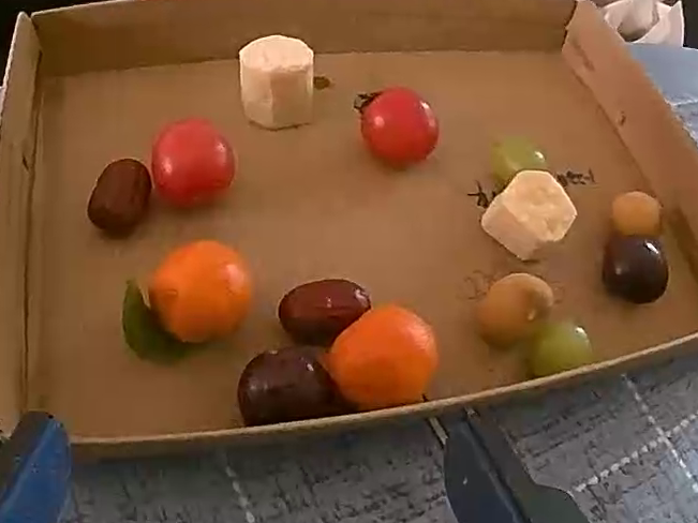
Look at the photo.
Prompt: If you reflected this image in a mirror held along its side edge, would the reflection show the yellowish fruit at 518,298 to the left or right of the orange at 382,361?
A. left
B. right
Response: A

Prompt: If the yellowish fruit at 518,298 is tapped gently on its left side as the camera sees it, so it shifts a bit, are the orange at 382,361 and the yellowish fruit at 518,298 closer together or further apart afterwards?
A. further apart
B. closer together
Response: A

